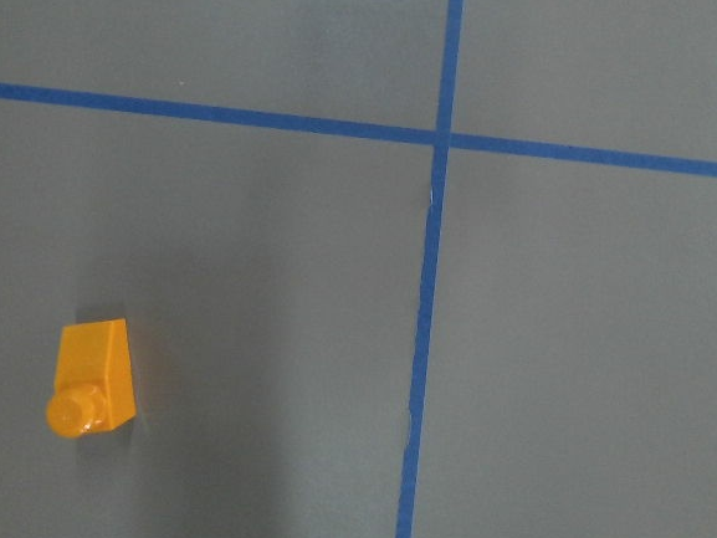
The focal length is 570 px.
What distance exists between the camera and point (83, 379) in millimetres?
338

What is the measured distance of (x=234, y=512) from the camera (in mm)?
375

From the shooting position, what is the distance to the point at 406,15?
382 mm

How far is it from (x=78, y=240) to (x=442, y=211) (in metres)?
0.24

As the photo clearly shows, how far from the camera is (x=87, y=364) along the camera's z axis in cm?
34.3

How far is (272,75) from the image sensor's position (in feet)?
1.25

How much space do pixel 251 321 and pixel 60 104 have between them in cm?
18.7

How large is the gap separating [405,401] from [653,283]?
18.6 centimetres

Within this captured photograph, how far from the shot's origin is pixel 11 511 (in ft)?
1.22

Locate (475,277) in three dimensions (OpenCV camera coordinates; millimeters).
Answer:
(78, 6, 382)

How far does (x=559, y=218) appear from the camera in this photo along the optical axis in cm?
38.4

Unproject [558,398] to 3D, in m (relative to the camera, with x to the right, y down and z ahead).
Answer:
(0.134, 0.087, 0.382)

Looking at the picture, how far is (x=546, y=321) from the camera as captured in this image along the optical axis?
383 mm

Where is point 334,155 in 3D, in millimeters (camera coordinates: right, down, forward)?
(-16, -75, 380)

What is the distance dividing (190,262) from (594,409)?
28.5 cm

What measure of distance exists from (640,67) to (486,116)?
0.368 ft

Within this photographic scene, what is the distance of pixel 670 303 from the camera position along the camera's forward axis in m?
0.39

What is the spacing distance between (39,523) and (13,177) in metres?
0.22
